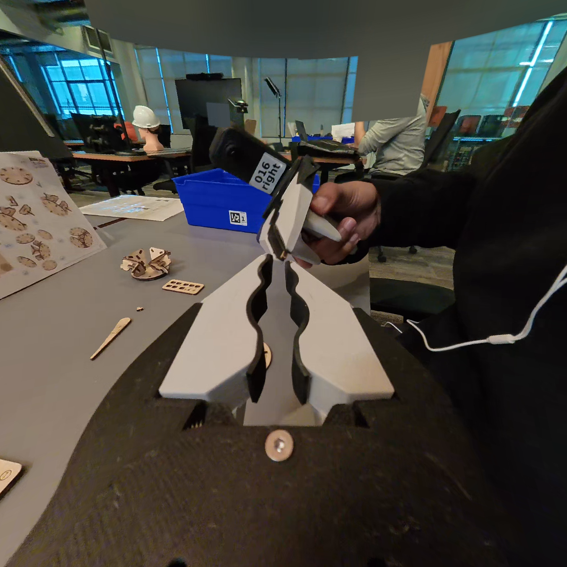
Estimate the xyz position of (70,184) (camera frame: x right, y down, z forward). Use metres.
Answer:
(-3.422, -1.589, 3.826)

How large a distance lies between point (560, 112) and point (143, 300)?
431mm

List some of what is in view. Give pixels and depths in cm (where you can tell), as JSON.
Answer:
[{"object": "picture sheet", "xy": [33, 214], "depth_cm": 35.2}, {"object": "blue bin", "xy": [221, 202], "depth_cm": 50.1}, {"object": "white hard hat", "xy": [145, 116], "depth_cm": 233.6}, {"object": "thin wooden stick", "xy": [110, 337], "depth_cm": 24.9}, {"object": "little wooden model", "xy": [146, 264]}, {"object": "grey table", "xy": [76, 337], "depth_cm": 25.2}]

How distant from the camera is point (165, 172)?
7.759ft

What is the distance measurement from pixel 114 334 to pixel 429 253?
7.932 ft

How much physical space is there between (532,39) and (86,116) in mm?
6559

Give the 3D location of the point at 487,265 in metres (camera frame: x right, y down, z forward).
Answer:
(0.171, -0.015, 0.199)

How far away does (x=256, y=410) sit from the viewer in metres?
0.191

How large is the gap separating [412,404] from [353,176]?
1.859 metres

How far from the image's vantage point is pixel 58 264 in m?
0.368

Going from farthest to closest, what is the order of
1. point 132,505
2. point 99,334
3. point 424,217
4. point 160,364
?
point 424,217
point 99,334
point 160,364
point 132,505

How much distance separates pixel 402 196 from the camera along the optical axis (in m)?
0.293

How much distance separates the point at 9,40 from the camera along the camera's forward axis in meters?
4.758

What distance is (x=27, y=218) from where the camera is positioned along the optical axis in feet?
1.126

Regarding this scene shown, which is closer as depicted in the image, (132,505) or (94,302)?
(132,505)

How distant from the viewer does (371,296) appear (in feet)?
1.375

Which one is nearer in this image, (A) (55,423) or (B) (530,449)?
(B) (530,449)

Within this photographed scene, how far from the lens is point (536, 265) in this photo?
0.160 metres
